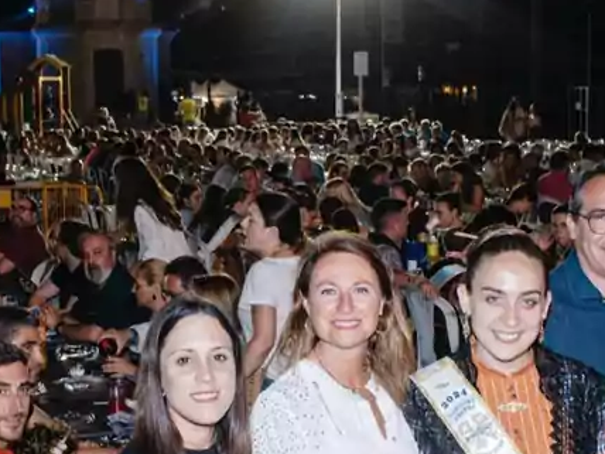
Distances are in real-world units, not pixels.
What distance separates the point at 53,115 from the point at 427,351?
2818 cm

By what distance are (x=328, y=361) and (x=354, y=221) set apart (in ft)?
19.9

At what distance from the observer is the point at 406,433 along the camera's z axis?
3.28 metres

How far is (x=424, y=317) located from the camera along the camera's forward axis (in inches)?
324

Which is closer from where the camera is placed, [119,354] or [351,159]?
[119,354]

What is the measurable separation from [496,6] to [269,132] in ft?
53.5

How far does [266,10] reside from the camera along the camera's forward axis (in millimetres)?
61190

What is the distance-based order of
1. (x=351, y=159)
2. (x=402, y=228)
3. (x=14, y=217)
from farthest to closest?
(x=351, y=159)
(x=14, y=217)
(x=402, y=228)

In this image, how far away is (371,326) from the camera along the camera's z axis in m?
3.27

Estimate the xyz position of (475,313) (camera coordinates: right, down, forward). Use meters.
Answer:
(0.39, 0.19, 3.29)

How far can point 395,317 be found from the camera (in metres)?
3.42

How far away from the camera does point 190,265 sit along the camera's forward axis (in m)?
7.17

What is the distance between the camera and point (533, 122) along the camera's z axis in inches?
1022

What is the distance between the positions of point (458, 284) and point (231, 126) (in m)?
30.1

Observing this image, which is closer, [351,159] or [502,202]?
[502,202]

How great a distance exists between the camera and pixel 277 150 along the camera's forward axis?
22081 millimetres

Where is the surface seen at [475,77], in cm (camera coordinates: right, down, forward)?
(488, -422, 4188)

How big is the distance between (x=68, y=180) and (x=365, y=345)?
15.7m

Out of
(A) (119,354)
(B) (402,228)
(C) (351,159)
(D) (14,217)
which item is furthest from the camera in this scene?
(C) (351,159)

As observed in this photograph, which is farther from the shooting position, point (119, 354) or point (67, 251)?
point (67, 251)

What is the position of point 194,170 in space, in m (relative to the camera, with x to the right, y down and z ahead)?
(-1.39, -0.72, 19.00)

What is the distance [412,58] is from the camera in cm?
4412

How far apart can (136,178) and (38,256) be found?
1820 mm
